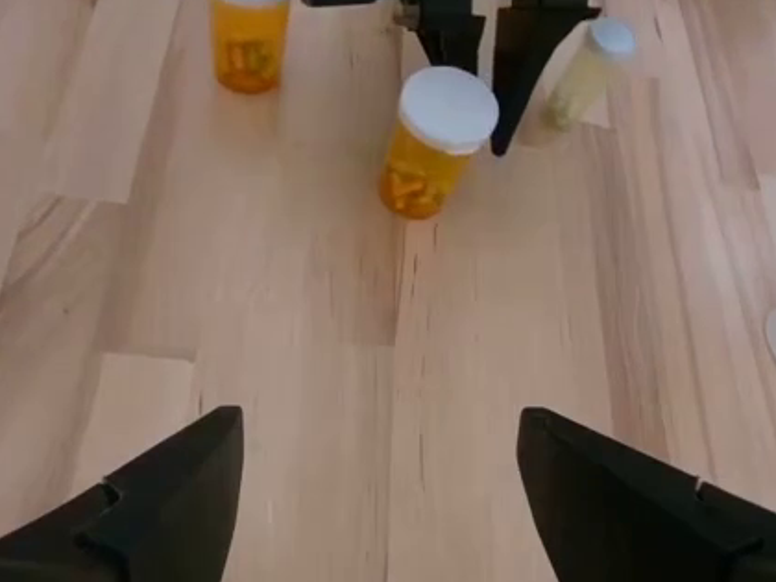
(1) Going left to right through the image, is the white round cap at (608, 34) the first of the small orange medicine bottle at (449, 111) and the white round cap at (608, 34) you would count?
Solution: No.
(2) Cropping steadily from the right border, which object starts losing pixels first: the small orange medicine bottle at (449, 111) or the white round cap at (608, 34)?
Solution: The white round cap.
